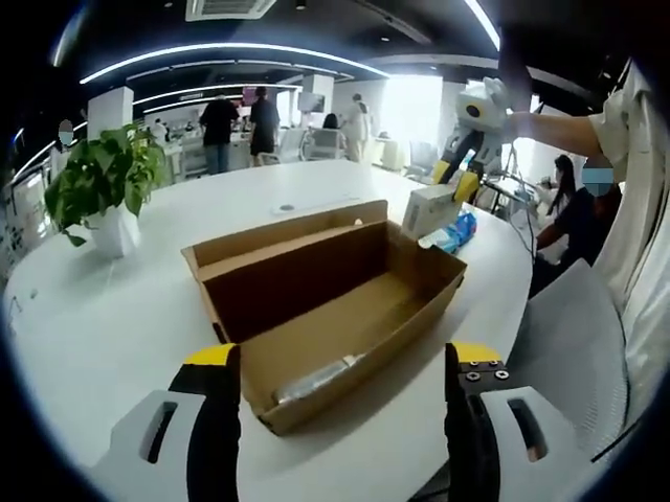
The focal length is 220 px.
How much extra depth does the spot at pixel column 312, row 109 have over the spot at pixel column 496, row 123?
2.99 metres.

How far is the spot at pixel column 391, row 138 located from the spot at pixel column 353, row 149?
1.63 metres.

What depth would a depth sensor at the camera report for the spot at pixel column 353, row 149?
3.57 metres.

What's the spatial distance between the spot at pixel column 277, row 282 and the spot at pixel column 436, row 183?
0.25 metres.

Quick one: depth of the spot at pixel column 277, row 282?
0.26 metres.

